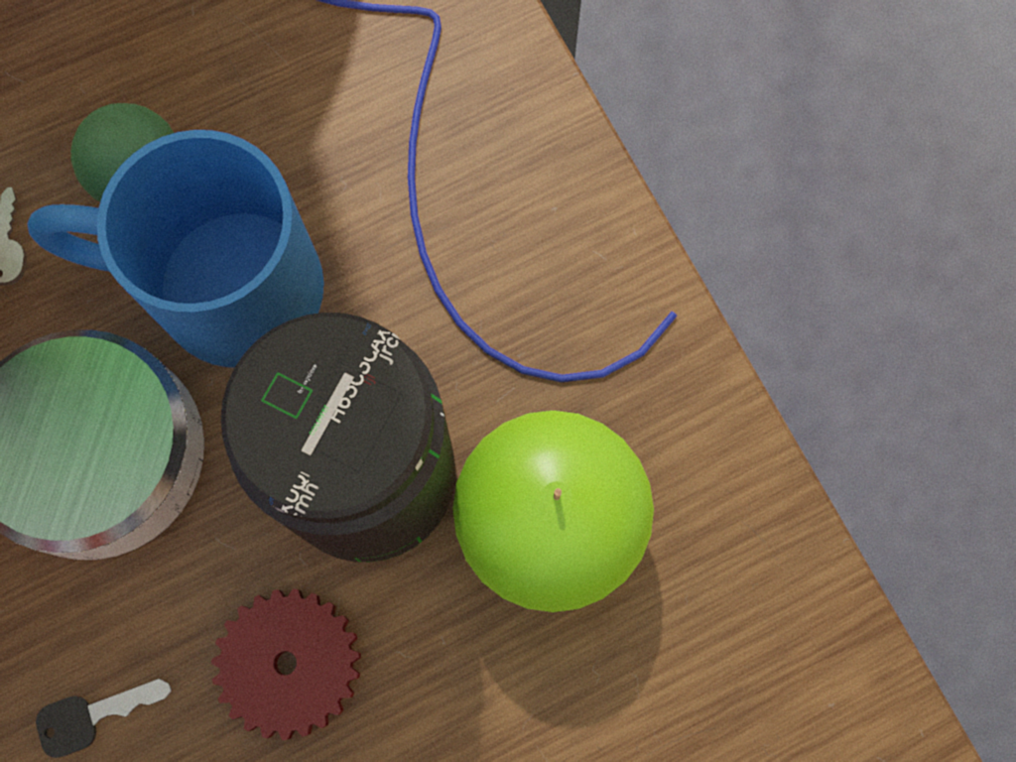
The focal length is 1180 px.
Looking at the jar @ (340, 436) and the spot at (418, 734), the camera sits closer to the jar @ (340, 436).
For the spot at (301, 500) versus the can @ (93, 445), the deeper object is the can @ (93, 445).
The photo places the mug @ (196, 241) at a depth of 49.0cm.
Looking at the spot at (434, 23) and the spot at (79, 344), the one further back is the spot at (434, 23).
